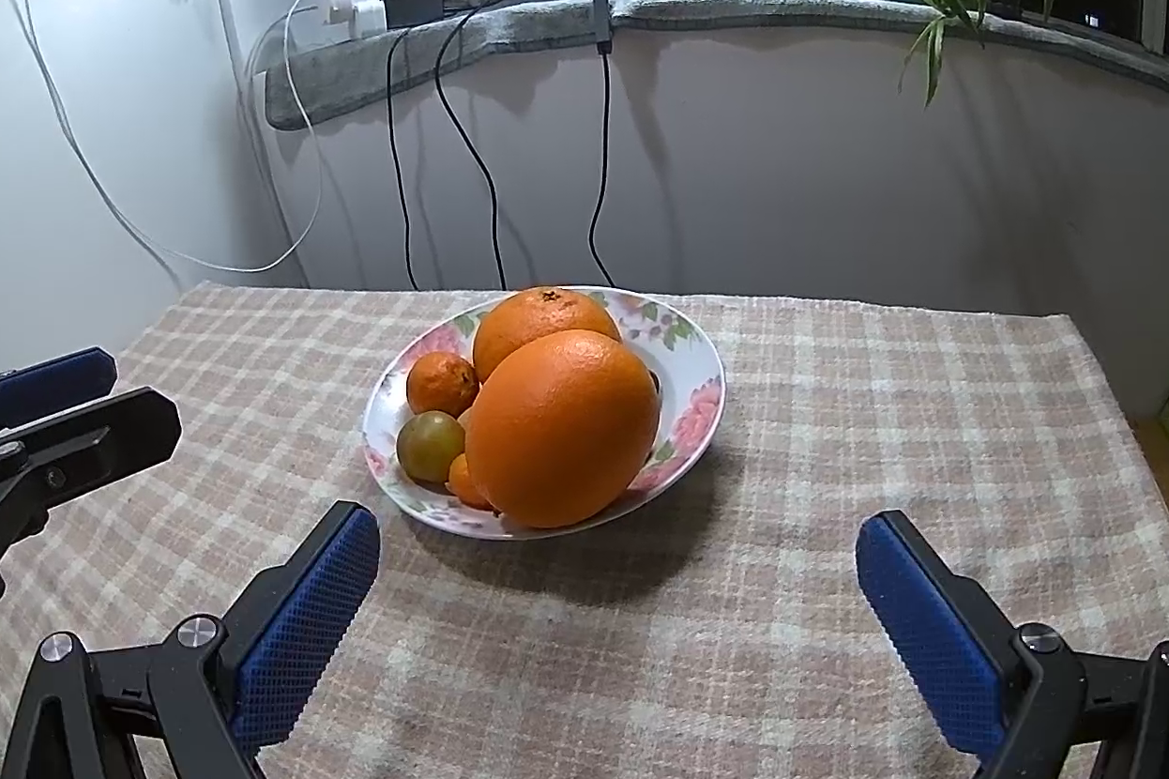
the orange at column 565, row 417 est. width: 6.3 centimetres
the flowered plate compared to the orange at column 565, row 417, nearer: the orange
